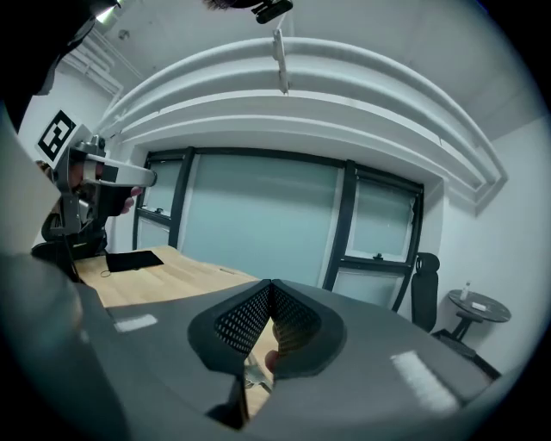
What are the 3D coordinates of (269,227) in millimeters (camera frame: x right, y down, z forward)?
(-44, 95, 1141)

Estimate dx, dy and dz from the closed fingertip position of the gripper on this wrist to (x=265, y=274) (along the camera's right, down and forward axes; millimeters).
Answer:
(-71, 473, 1026)

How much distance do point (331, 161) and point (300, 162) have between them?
10.58 inches

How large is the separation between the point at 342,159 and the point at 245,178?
2.916 feet

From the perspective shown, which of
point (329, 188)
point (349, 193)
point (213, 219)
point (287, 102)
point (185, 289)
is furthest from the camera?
point (213, 219)

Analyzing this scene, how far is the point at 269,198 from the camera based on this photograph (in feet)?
3.765

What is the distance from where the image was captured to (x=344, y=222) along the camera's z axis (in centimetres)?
98.3

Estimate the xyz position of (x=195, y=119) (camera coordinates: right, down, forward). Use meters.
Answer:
(-0.726, -0.900, 0.913)

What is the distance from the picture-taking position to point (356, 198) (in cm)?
103.2

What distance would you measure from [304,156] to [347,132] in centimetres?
41.1

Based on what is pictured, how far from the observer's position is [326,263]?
1.046 m

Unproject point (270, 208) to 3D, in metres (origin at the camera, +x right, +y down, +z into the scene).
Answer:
(-0.029, -0.074, 1.143)

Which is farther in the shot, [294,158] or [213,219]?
[213,219]

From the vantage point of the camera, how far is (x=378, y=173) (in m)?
0.941

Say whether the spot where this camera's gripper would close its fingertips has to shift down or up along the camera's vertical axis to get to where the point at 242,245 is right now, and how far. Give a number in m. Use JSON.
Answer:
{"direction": "down", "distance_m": 0.205}

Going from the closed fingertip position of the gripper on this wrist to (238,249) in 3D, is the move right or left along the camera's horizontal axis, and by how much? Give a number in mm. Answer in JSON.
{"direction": "left", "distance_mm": 330}

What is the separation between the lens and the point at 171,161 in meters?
1.281

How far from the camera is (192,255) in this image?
4.050 ft

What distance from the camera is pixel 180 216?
122.7cm

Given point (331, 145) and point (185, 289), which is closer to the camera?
point (185, 289)

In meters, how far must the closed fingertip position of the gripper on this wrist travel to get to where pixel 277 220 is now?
1.028

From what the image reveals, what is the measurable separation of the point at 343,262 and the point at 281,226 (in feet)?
2.043

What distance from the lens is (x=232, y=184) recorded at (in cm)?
119.3

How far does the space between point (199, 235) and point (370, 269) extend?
1682mm

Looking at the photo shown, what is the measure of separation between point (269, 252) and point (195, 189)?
1009 millimetres

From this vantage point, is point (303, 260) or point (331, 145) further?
point (303, 260)

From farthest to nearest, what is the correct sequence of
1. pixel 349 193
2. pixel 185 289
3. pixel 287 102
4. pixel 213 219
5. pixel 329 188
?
pixel 213 219
pixel 329 188
pixel 349 193
pixel 287 102
pixel 185 289
